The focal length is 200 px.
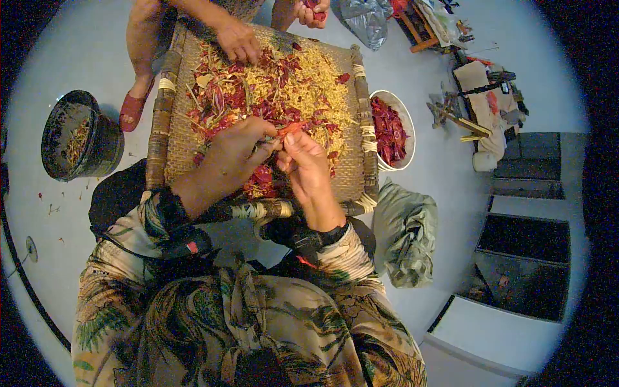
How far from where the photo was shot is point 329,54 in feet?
1.806

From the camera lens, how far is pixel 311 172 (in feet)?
0.969

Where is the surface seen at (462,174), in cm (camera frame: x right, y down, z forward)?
(192.6, -20.3, 170.5)

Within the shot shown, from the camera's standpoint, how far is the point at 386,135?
0.610 meters

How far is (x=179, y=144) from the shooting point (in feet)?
1.173

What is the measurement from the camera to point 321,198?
0.313 metres

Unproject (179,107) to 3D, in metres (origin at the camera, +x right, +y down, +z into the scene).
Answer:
(-0.253, -0.182, 0.346)

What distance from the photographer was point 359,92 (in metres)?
0.536

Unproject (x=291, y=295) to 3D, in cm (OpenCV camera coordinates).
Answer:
(-0.7, 14.1, 24.4)

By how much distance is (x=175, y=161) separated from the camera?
347 millimetres

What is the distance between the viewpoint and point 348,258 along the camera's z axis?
334 mm

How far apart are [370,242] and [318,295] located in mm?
225

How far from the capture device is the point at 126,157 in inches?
20.31
